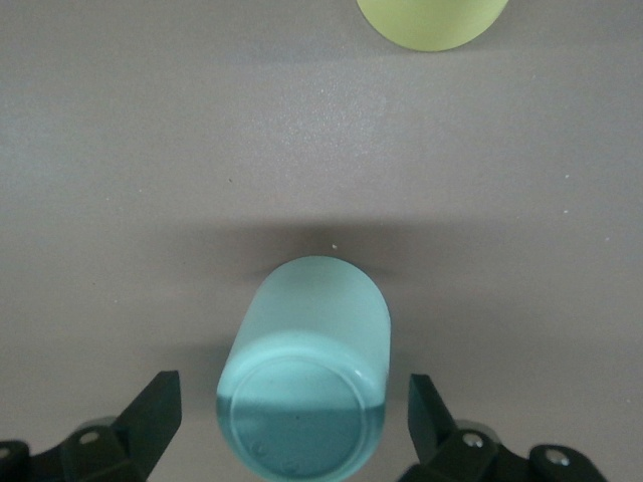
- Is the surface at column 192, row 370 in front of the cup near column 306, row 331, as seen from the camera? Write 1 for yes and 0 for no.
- 0
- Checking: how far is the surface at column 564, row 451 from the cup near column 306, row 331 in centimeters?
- 7.5 cm
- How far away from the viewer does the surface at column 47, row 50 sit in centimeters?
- 19.3 cm
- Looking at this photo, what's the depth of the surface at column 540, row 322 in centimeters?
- 19.7 cm
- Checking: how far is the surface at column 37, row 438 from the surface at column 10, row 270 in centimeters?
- 10.0 cm
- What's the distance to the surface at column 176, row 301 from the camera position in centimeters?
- 20.8 cm
